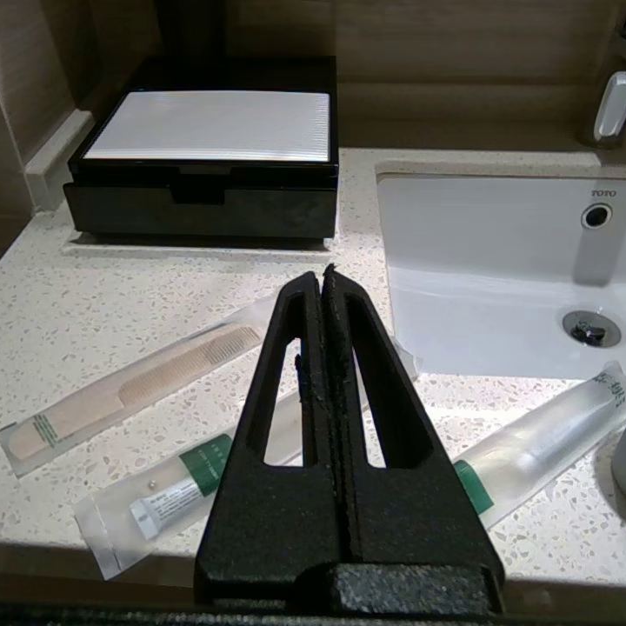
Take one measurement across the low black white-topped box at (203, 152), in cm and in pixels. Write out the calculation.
True span ≈ 20.9 cm
Edge pixels: (76, 152), (336, 152)
Apparent span = 336 - 76 = 260 px
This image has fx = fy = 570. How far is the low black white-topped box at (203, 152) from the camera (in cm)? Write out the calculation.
Distance = focal length · true span / apparent span = 570 · 20.9 / 260 = 45.8 cm
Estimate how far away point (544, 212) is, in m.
0.601
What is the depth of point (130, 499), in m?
0.288
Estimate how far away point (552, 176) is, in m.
0.581
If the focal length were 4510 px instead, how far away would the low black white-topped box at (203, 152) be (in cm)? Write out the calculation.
Distance = focal length · true span / apparent span = 4510 · 20.9 / 260 = 362.5 cm
